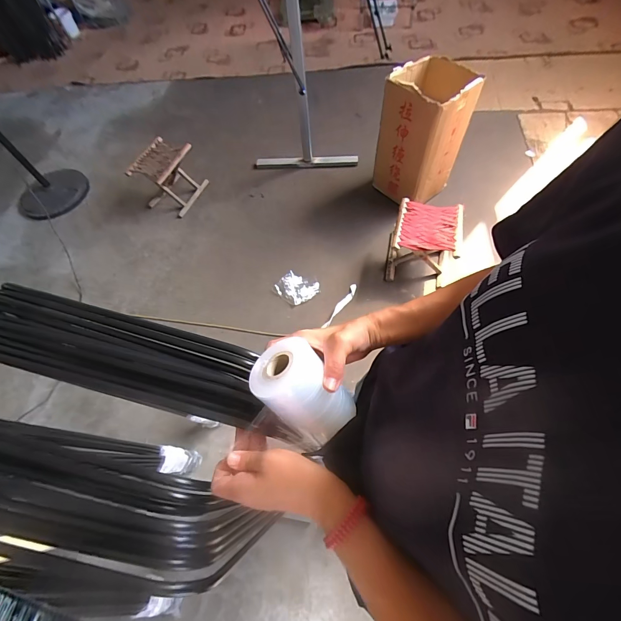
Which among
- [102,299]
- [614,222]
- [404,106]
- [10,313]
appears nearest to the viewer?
[614,222]

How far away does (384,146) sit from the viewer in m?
1.526

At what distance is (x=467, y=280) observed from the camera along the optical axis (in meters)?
0.368

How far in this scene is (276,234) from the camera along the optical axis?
172.7 cm

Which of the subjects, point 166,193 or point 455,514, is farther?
point 166,193

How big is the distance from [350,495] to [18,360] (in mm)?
423

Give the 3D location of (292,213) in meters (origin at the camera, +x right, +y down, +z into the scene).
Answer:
(-0.100, -0.538, 1.786)

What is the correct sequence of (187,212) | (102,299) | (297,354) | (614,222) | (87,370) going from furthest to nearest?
(187,212) → (102,299) → (87,370) → (297,354) → (614,222)

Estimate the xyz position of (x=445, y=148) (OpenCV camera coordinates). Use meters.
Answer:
(0.609, -0.733, 1.463)

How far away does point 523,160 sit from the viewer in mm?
1851

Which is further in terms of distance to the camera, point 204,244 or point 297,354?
point 204,244

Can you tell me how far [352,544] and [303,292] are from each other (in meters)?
1.290

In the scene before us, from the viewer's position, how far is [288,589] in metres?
1.035

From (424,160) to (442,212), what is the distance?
26.8cm

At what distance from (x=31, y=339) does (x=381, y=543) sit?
1.504 feet

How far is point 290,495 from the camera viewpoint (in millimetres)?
279

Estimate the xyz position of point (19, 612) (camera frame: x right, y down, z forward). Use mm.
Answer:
(-273, 283, 301)

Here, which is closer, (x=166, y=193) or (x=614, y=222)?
(x=614, y=222)

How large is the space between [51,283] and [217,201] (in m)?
0.968

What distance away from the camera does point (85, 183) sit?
202.6 centimetres

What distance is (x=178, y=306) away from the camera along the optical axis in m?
1.526

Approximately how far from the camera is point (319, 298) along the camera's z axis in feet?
4.960

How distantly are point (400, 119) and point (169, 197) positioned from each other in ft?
4.246
